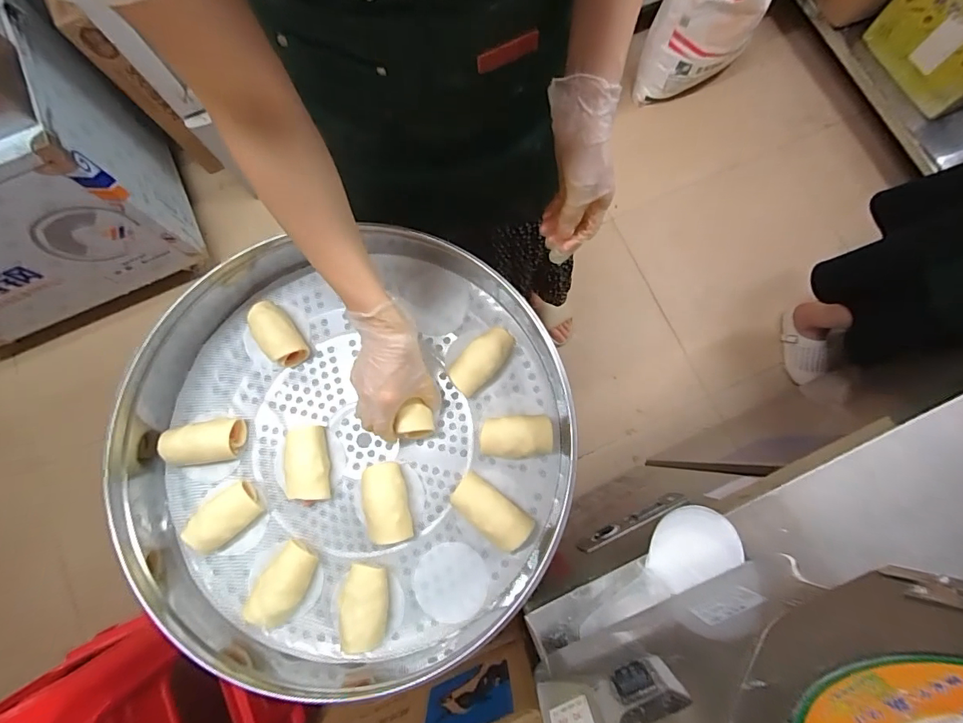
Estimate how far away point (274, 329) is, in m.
0.555
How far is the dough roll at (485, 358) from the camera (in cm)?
56.4
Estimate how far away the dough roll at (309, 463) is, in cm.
53.1
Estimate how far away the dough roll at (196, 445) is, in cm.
55.3
